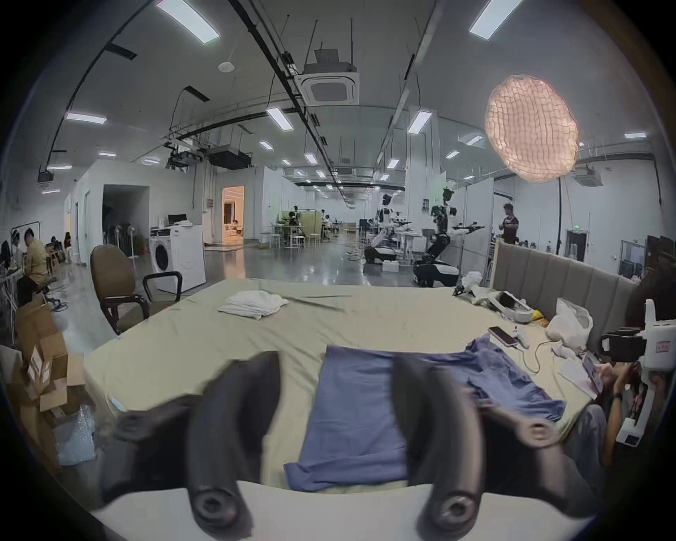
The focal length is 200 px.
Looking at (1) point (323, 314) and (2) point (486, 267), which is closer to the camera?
(1) point (323, 314)

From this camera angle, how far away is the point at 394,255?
13.591 feet

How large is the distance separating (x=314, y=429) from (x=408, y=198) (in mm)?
6459

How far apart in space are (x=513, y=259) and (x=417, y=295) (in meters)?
0.74

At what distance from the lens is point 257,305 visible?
802 mm

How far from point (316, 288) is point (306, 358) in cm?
63.4

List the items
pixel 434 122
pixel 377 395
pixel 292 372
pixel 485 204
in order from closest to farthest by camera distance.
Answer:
pixel 377 395, pixel 292 372, pixel 485 204, pixel 434 122

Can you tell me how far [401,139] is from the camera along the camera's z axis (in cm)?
597.9

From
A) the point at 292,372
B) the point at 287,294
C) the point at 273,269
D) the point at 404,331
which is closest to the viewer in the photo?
the point at 292,372

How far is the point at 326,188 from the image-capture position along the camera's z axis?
753.9 cm

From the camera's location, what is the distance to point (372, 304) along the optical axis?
0.95 meters

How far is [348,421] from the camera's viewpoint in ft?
1.07

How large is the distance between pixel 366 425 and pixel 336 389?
0.395 feet

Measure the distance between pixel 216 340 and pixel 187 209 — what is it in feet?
25.43

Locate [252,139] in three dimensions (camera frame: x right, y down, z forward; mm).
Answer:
(-3251, -5009, 6049)

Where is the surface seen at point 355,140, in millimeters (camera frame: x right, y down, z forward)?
(707, -5441, 7136)

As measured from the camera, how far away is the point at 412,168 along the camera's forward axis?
5589mm

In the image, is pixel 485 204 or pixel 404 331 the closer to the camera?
pixel 404 331

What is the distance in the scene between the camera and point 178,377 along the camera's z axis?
0.37m

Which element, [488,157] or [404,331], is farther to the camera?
[488,157]

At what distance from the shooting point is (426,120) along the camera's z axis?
3.35 metres

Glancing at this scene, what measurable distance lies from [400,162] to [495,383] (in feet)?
25.62

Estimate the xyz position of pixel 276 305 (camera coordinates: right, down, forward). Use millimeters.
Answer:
(-274, 153, 856)
